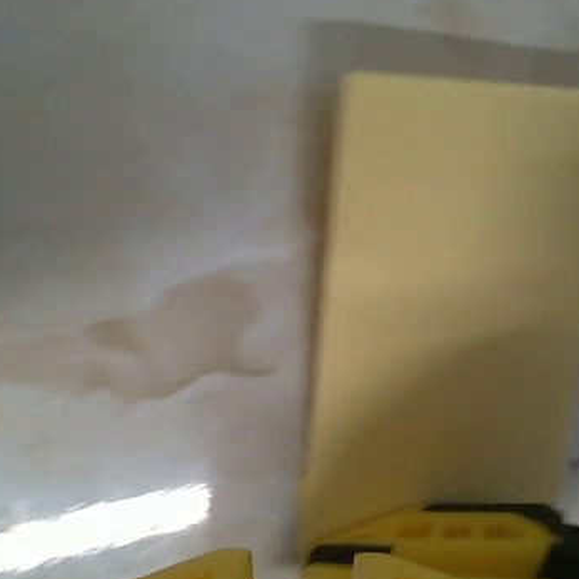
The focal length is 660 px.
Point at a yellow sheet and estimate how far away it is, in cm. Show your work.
Location: (474, 187)
Endpoints: (448, 499), (491, 84)
Size in the image = sqrt((491 - 448)**2 + (499 - 84)**2) = 417 px
Physical size ~ 12.0 cm
Distance = focal length * physical size / size in the image = 660 * 12.0 / 417 = 19.0 cm
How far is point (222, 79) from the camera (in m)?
0.14
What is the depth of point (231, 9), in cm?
13.6
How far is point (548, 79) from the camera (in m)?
0.18
